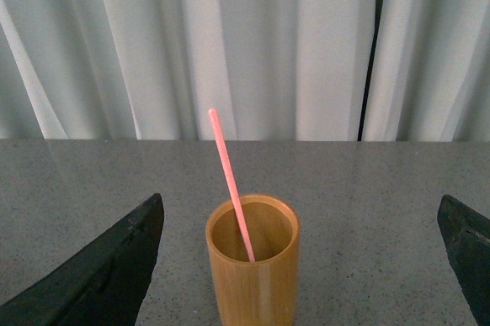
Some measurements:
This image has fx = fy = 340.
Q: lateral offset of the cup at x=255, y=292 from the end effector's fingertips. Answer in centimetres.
1.7 cm left.
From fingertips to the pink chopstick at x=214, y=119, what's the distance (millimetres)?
About 214 mm.
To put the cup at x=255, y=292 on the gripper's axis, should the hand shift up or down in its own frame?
Down.
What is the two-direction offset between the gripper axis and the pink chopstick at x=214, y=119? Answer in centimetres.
5.6 cm left, 7.6 cm down.
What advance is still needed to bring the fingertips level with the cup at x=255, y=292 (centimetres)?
About 9.2 cm.
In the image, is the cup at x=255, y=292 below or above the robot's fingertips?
Below.
